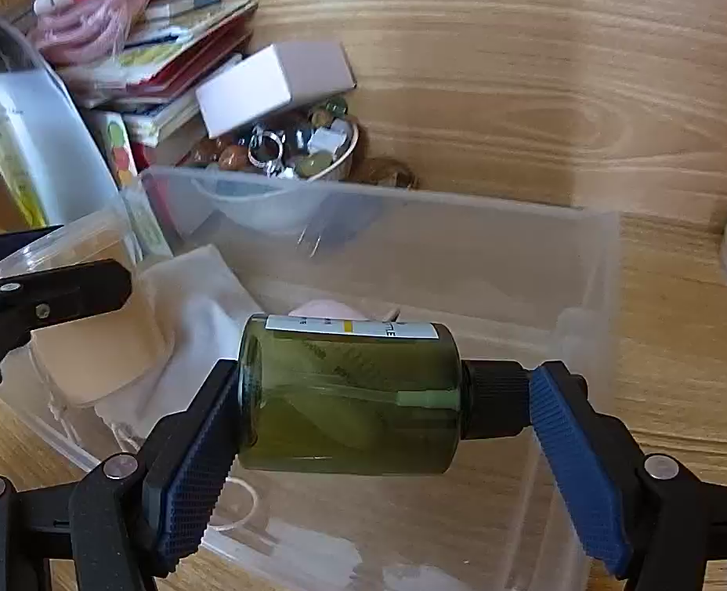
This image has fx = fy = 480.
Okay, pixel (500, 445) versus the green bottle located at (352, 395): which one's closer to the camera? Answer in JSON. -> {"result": "green bottle located at (352, 395)"}
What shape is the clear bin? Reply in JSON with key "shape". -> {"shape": "rectangular"}
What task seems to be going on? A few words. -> Gripping a bottle over a plastic bin
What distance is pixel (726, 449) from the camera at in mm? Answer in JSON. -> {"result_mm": 169}
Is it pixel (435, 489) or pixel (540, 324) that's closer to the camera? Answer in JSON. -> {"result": "pixel (435, 489)"}
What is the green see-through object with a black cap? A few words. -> A green bottle
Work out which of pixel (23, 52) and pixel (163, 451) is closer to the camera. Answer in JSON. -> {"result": "pixel (163, 451)"}
